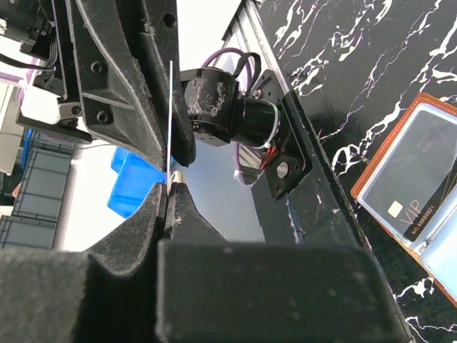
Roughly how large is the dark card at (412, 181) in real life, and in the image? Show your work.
Actual size ≈ 8.4 cm
Endpoints: (385, 219), (454, 124)
Size in the image = √((454 − 385)² + (219 − 124)²) = 117 px
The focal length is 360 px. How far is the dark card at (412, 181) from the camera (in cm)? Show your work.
Depth = focal length × actual size / size in the image = 360 × 8.4 / 117 = 25.8 cm
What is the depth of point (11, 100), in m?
0.901
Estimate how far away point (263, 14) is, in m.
0.604
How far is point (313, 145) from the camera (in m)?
0.411
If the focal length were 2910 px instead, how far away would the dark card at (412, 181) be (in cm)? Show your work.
Depth = focal length × actual size / size in the image = 2910 × 8.4 / 117 = 208.9 cm
